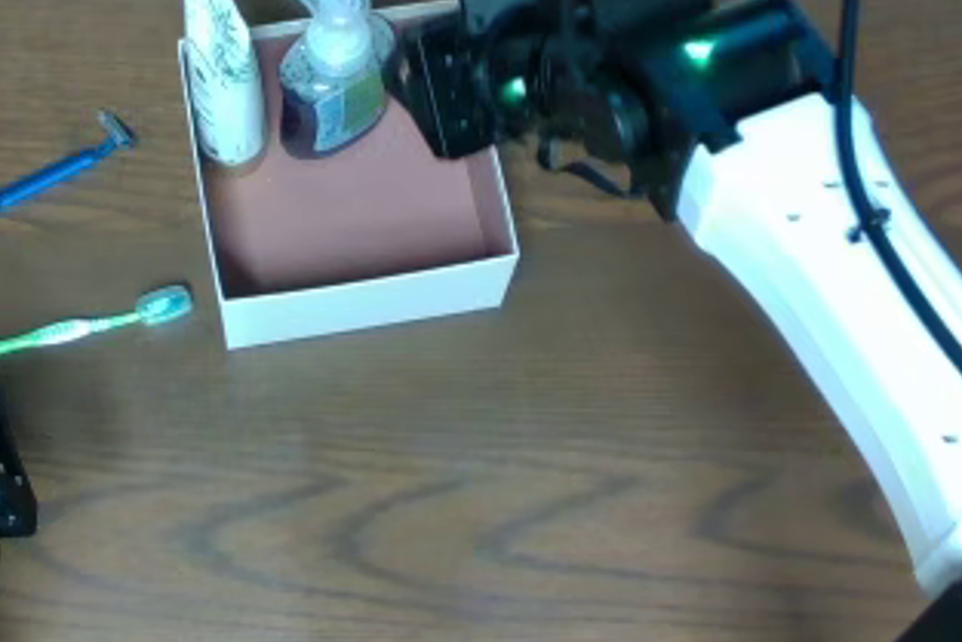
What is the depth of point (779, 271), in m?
0.505
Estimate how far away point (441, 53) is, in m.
0.678
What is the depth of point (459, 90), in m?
0.686
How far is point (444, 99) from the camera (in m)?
0.682
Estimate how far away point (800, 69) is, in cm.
52.3
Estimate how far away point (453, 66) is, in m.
0.682
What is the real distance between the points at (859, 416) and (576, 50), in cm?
21.1
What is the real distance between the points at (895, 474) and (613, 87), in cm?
17.7
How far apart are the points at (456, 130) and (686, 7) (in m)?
0.140
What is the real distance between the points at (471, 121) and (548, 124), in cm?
4.7
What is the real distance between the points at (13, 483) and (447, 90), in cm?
30.3
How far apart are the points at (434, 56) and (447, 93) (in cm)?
1.9
